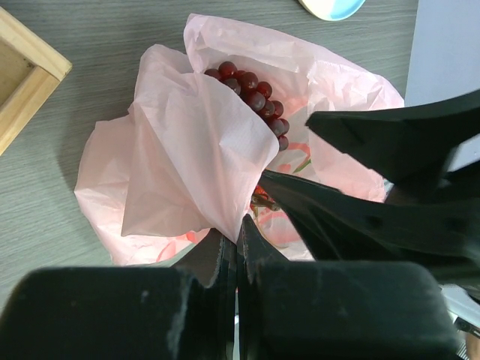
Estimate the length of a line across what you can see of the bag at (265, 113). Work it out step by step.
Real size ≈ 29.9 cm
Edge pixels: (80, 165), (385, 80)
Apparent size = √((385 - 80)² + (165 - 80)²) = 317 px
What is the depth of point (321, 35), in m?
0.430
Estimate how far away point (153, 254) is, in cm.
29.0
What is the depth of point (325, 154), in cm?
29.3
